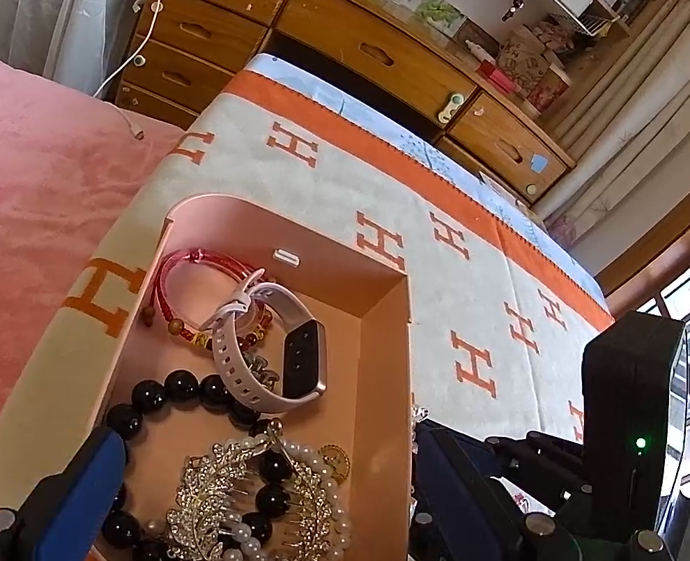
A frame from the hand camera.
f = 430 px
Query: Is point <127, 414> at a shallower depth than point <258, 79>? Write 1 for yes and 0 for no.
Result: 1
Query: Is point <54, 180> at a shallower depth than point <356, 516>? Write 1 for yes and 0 for no.
Result: 0
Query: Is point <285, 383> at a shallower depth than point <345, 280>? Write 1 for yes and 0 for no.
Result: 1
Query: Report the depth value at point <545, 526>. (Unit: centimeters) A rough figure will do.
Result: 7
Query: I need the actual distance from point <356, 516> to point <258, 79>, not the on-screen one. (Unit: centimeters) A rough figure will do.
Result: 41
Query: what is distance between point <127, 414> and point <54, 180>
(Unit: centimeters) A rough figure will do.
Result: 33
